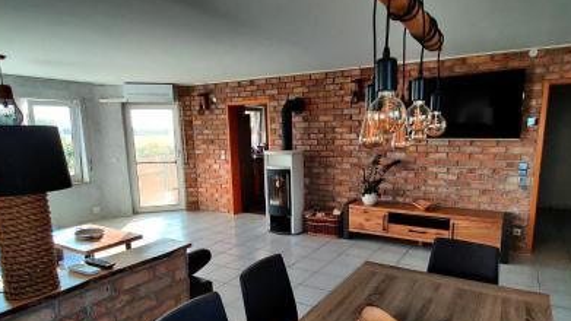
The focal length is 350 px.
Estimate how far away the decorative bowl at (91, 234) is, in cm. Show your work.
Opposite edges: (74, 234), (104, 234)
Real span ≈ 28.4 cm
Apparent span = 104 − 74 = 30 px
Distance = focal length × real span ÷ apparent span = 350 × 28.4 ÷ 30 = 331.3 cm
